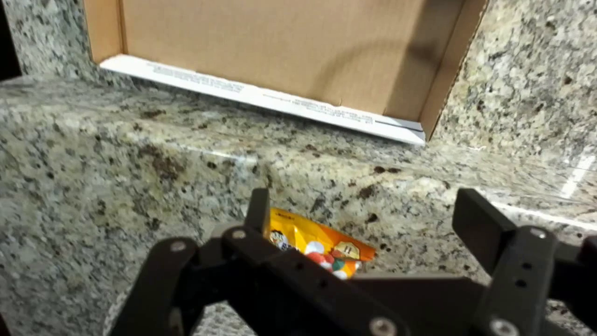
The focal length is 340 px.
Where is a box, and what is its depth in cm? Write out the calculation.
Location: (345, 63)
Endpoints: (118, 72), (457, 72)
Span in the image = 457 − 118 = 339 px
Real span ≈ 30.6 cm
Depth = focal length × real span ÷ span in the image = 340 × 30.6 ÷ 339 = 30.7 cm
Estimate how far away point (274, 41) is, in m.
0.33
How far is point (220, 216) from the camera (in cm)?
28.7
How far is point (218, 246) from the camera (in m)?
0.12
